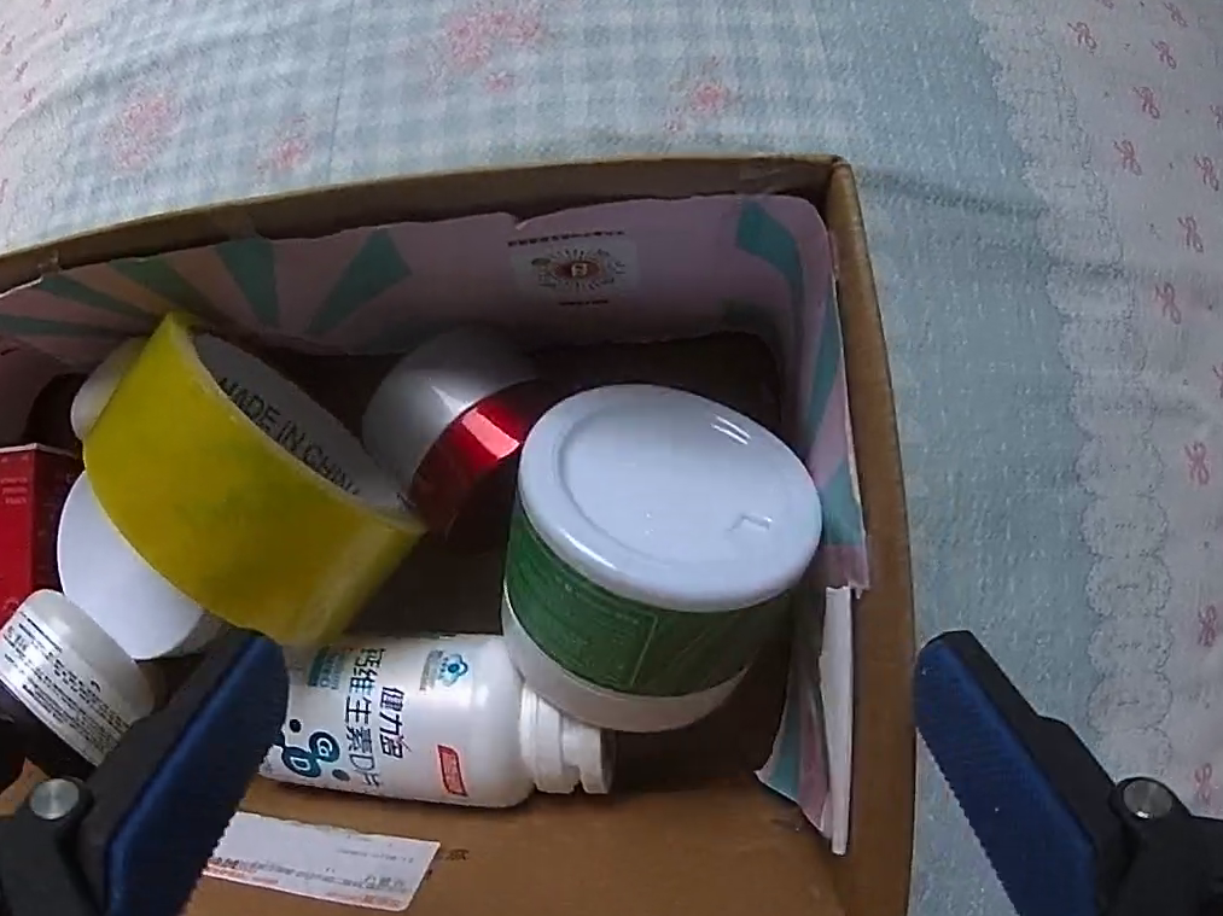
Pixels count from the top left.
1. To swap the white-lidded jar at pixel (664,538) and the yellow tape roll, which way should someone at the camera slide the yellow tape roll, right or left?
right
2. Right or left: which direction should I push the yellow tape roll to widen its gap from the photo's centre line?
left
